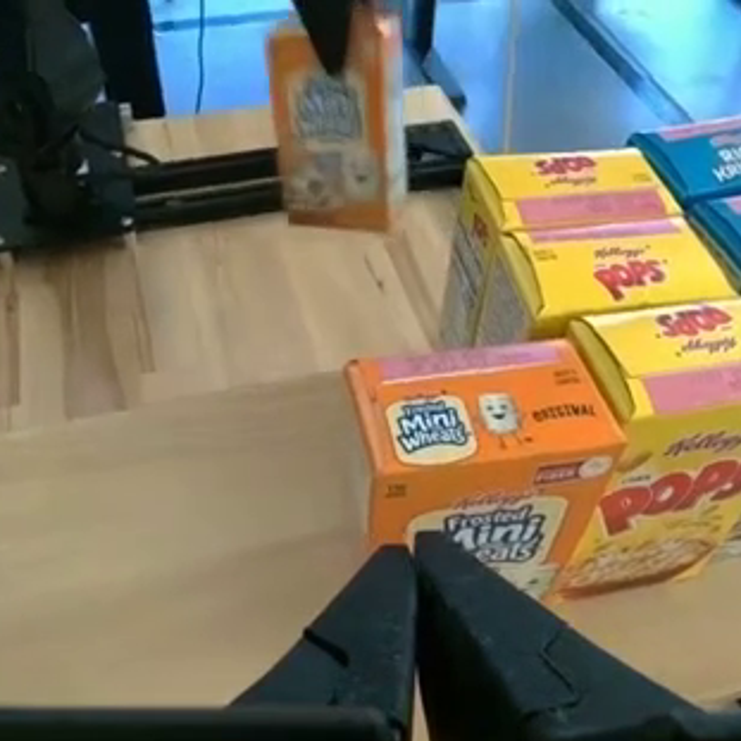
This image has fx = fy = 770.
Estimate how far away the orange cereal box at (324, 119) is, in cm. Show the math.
Physical span ≈ 7.9 cm
Edges: (274, 121), (401, 116)
Apparent span = √((401 - 274)² + (121 - 116)²) = 127 px
Depth = focal length · physical span / apparent span = 770 · 7.9 / 127 = 47.9 cm
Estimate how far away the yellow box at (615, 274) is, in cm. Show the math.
Physical span ≈ 7.9 cm
Edges: (484, 290), (718, 262)
Apparent span = √((718 - 484)² + (290 - 262)²) = 236 px
Depth = focal length · physical span / apparent span = 770 · 7.9 / 236 = 25.8 cm
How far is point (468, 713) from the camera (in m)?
0.074
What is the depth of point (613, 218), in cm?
27.5
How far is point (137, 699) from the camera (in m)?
0.286
